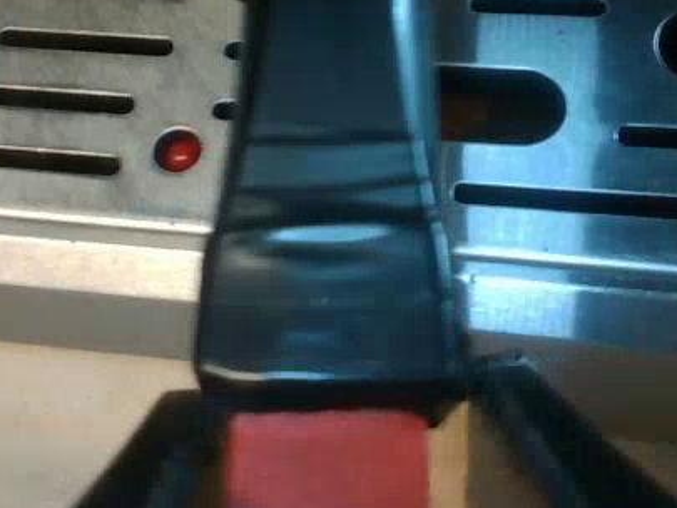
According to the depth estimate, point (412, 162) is 10.8 cm from the camera.
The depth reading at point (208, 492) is 8.9 cm.
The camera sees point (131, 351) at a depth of 23.9 cm.
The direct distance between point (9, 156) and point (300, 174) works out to 14.0 cm.
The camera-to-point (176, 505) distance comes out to 8.2 cm.
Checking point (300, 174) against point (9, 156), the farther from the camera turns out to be point (9, 156).
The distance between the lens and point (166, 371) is 26.3 cm.
